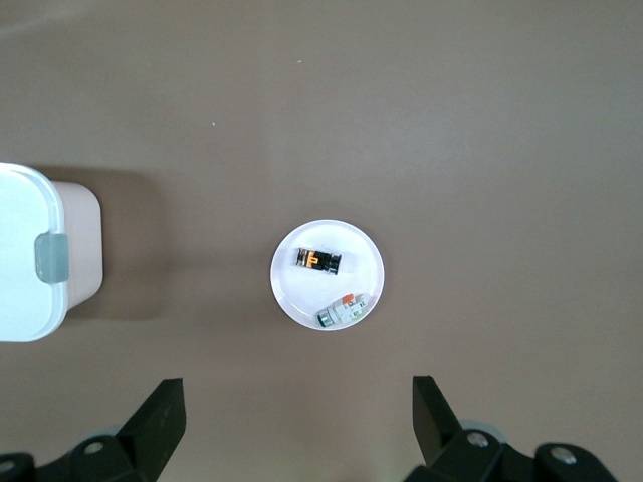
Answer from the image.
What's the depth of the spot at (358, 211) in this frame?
approximately 63.6 centimetres
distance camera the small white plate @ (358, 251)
approximately 63.9 centimetres
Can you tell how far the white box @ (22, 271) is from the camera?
approximately 50.8 centimetres
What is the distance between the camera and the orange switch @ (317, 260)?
approximately 61.5 centimetres
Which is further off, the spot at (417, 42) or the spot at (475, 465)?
the spot at (417, 42)
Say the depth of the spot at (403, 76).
approximately 60.5 centimetres
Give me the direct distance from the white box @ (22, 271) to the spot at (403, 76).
approximately 60.8 centimetres
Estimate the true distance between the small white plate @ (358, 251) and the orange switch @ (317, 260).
approximately 7.1 centimetres
